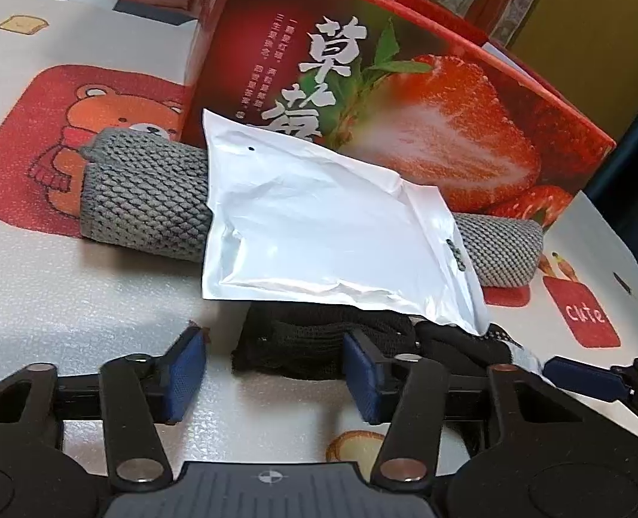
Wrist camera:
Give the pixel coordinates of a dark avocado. There isn't a dark avocado in this view.
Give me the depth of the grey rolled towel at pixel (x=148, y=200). about 16.0 cm
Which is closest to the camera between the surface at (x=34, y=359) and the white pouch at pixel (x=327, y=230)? the surface at (x=34, y=359)
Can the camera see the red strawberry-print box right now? yes
